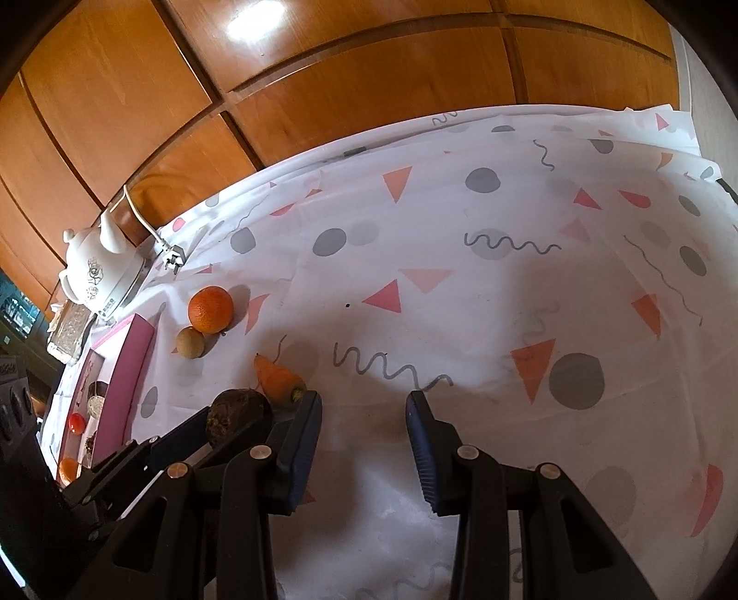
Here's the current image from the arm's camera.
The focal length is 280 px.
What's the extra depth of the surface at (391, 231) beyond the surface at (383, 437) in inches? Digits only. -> 3.4
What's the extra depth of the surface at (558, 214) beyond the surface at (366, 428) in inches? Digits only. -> 1.3
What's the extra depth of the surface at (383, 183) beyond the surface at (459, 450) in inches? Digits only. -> 5.2
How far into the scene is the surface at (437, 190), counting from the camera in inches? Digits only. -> 8.3
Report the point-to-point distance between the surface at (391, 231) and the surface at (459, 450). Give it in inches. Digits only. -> 6.7
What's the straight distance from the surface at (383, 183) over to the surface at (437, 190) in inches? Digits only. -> 1.8
